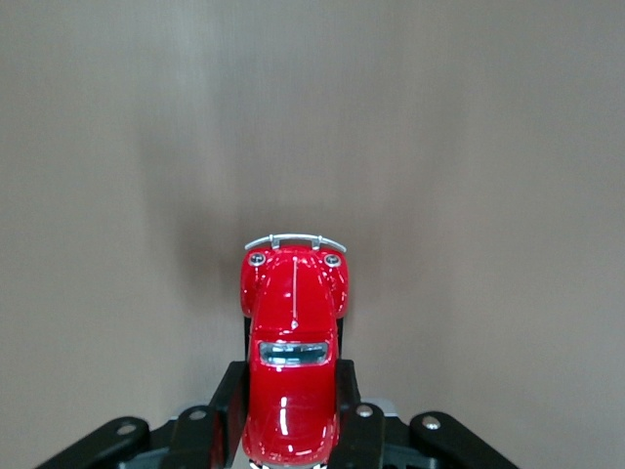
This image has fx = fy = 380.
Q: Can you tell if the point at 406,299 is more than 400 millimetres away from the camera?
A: No.
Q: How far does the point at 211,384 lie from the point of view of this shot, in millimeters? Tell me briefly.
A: 176 millimetres, roughly.
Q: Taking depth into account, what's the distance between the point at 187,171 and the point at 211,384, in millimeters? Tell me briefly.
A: 98 millimetres
